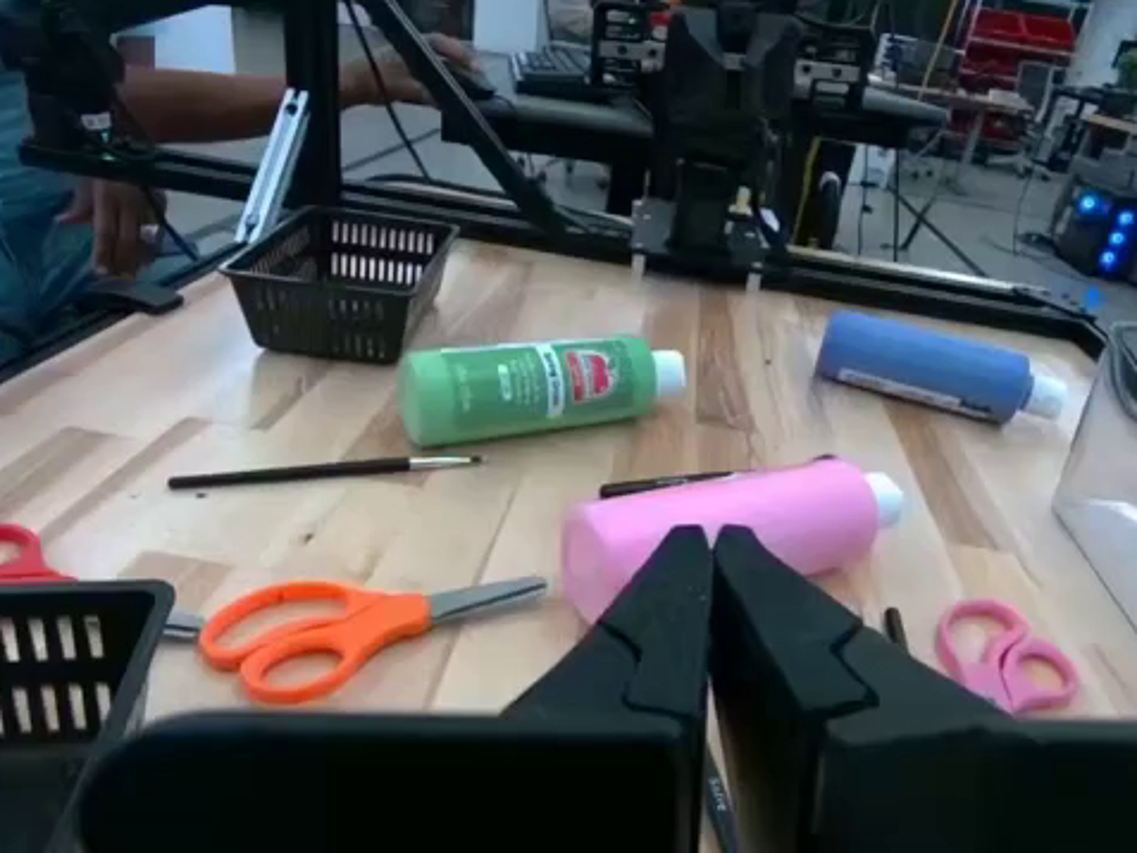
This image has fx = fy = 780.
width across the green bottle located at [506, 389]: 1.8 inches
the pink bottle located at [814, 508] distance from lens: 13.1 inches
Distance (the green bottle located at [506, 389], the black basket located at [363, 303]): 4.5 inches
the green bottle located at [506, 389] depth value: 15.6 inches
